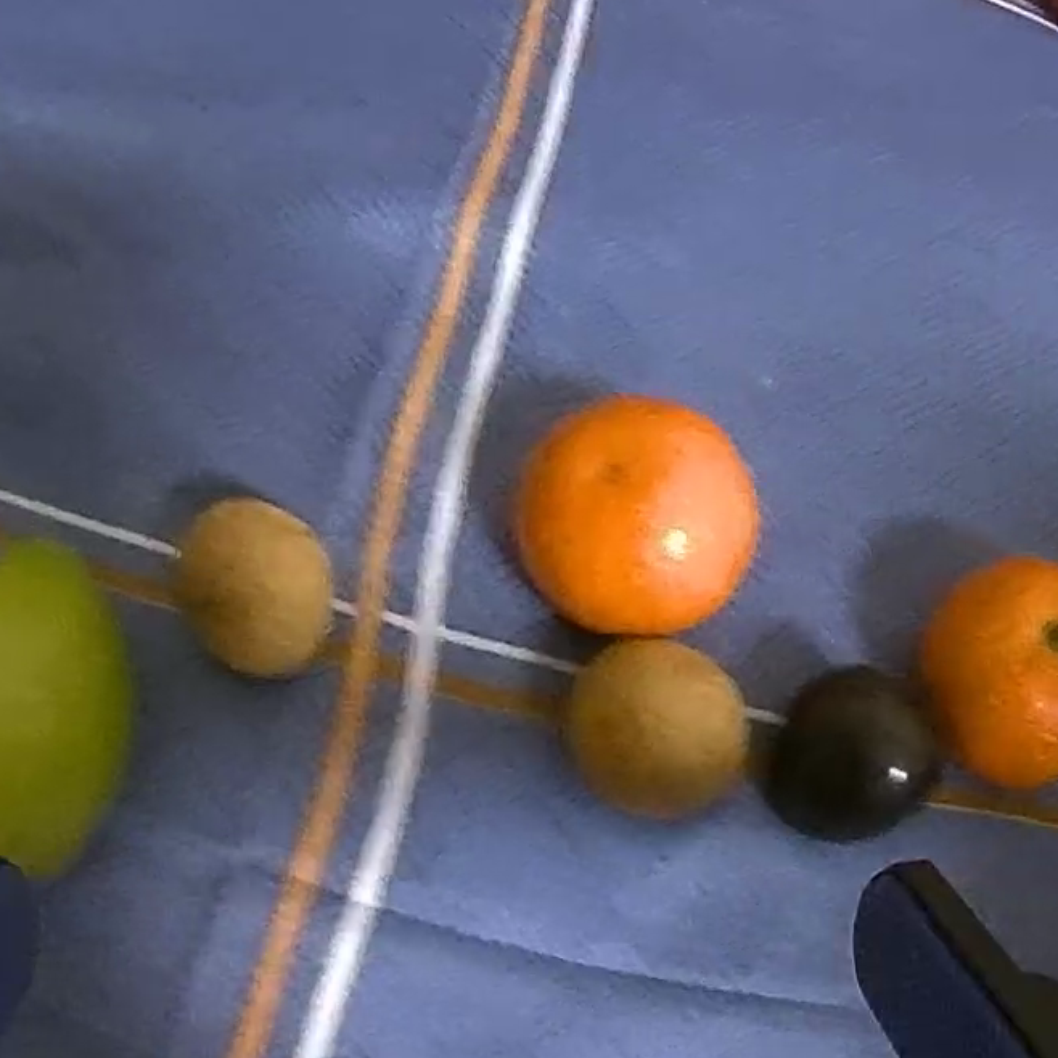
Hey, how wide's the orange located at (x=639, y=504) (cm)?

About 3.6 cm across.

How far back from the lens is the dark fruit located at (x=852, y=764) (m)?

The depth is 0.133 m.

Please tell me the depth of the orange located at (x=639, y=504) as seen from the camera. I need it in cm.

About 13.5 cm.

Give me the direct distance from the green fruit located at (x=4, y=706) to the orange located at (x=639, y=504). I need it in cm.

9.1 cm or so.

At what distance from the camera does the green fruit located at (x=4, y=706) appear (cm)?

It's roughly 12.1 cm from the lens.

